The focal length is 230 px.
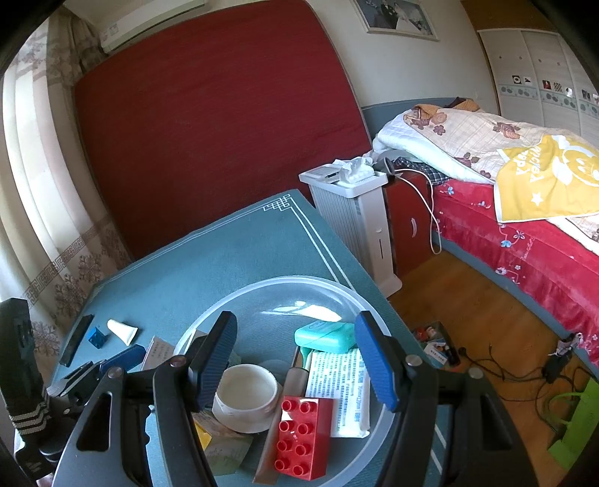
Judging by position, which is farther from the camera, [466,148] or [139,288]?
[466,148]

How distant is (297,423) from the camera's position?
0.122 m

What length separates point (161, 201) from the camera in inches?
43.78

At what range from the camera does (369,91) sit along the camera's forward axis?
1403 millimetres

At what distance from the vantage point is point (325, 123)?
48.72 inches

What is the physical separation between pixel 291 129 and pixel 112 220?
1.197 meters

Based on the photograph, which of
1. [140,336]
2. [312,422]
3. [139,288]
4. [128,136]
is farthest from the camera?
[128,136]

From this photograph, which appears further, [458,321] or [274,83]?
[274,83]

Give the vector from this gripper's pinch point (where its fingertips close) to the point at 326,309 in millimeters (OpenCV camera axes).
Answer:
(29, 14, 89)

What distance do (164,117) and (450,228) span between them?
165.7 centimetres

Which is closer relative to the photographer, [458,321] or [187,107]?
[458,321]

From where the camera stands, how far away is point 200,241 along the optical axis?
1.700 ft

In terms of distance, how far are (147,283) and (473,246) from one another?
4.338 ft

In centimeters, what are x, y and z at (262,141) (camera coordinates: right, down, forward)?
(-18.2, -65.0, 117.1)

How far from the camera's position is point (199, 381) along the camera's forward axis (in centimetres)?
6.6

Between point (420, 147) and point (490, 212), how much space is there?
21.02 inches

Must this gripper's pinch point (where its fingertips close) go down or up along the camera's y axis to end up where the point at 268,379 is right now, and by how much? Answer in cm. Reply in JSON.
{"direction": "down", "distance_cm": 6.0}

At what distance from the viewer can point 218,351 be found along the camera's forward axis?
0.087 m

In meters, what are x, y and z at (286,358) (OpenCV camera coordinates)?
(-0.008, 0.097, 0.206)

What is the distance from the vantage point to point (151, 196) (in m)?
1.082

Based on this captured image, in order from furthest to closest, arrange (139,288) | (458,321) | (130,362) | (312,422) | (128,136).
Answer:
(128,136)
(458,321)
(139,288)
(130,362)
(312,422)

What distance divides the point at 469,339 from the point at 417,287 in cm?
39.1

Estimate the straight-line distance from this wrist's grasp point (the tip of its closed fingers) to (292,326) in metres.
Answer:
0.111

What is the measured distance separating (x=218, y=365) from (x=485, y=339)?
3.457 ft

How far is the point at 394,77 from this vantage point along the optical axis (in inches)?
54.82

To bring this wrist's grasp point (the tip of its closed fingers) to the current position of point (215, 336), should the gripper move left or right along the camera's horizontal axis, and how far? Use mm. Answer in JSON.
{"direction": "left", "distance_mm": 36}

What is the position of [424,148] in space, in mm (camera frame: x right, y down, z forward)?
(717, -603, 1029)
